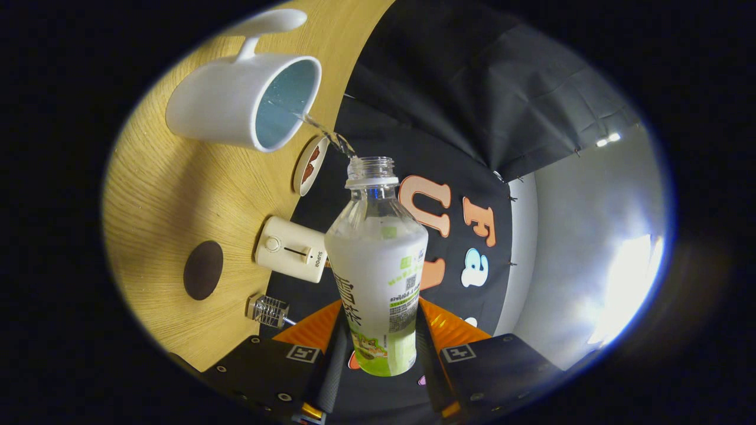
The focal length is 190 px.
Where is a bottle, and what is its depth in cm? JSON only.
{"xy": [376, 236], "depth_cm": 8.6}
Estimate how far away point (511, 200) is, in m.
1.234
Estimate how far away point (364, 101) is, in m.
0.763
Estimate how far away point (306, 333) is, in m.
0.089
